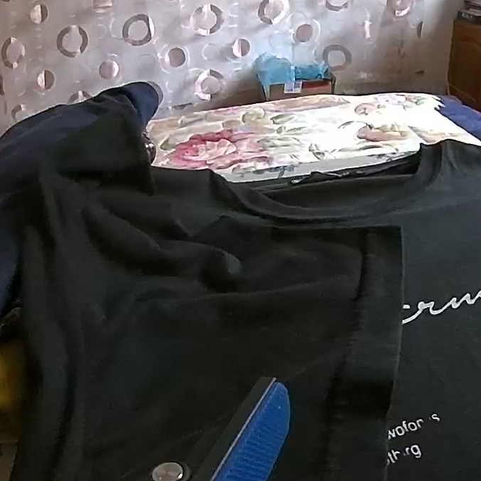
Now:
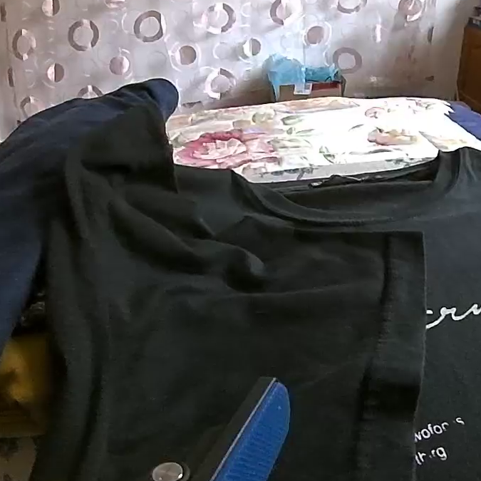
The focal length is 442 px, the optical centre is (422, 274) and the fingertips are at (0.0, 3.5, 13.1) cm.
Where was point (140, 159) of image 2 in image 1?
[114, 164]
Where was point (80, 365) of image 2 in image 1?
[54, 372]
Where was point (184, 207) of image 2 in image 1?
[160, 209]
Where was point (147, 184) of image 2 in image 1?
[122, 188]
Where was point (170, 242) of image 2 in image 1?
[144, 245]
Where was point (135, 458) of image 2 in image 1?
[109, 463]
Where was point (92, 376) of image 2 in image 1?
[67, 382]
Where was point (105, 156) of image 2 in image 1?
[79, 162]
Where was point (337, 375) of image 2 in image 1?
[306, 374]
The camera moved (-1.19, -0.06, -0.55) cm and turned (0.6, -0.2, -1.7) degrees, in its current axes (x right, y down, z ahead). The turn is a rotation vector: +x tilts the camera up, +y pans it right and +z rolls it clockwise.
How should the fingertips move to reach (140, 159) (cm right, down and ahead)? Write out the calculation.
In image 1: (114, 164)
Lens distortion: too large to triangulate
Estimated depth ≈ 20.7 cm
Right of the camera ≈ -16.0 cm
Down from the camera ≈ -6.5 cm
From the fingertips = (right, down, depth) − fingertips = (-16.0, -6.5, 20.7) − (0.0, 3.5, 13.1) = (-16.0, -10.0, 7.6) cm
Between the fingers? no
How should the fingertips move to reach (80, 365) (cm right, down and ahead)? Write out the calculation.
In image 1: (54, 372)
Lens distortion: too large to triangulate
Estimated depth ≈ 12.6 cm
Right of the camera ≈ -12.9 cm
Down from the camera ≈ 3.4 cm
From the fingertips = (right, down, depth) − fingertips = (-12.9, 3.4, 12.6) − (0.0, 3.5, 13.1) = (-12.9, -0.1, -0.5) cm
Between the fingers? no
